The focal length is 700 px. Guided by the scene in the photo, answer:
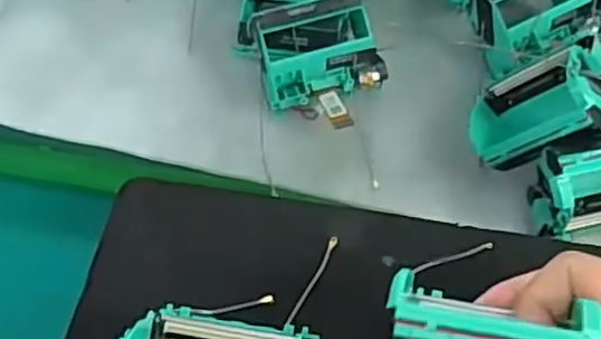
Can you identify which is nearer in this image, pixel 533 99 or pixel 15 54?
pixel 533 99

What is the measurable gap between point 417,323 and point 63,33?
1.058 ft

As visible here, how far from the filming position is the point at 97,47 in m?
0.449

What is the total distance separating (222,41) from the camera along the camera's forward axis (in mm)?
438

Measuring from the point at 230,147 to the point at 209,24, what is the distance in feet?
0.291

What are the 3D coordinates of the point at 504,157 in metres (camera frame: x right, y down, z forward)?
(0.106, -0.007, 0.361)

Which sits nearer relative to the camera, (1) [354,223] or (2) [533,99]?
(1) [354,223]

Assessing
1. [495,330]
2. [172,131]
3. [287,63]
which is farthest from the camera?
[172,131]

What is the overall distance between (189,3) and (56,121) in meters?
0.110

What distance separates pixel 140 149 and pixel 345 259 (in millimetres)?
156

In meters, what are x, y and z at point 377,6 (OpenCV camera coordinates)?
(0.049, -0.104, 0.437)

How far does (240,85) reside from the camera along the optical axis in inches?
16.64

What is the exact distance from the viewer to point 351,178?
0.394m

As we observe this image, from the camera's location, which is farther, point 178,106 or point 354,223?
point 178,106

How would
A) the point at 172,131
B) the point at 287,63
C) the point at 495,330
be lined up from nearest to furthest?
the point at 495,330 < the point at 287,63 < the point at 172,131

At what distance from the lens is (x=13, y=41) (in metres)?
0.451

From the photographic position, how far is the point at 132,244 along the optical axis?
33.5cm

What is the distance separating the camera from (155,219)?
339 mm

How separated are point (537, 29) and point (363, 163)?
0.412 feet

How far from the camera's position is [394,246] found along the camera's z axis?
0.330m

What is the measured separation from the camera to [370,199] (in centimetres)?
38.8

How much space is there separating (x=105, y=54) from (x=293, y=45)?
126mm

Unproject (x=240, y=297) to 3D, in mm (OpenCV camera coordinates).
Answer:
(-26, 56, 323)
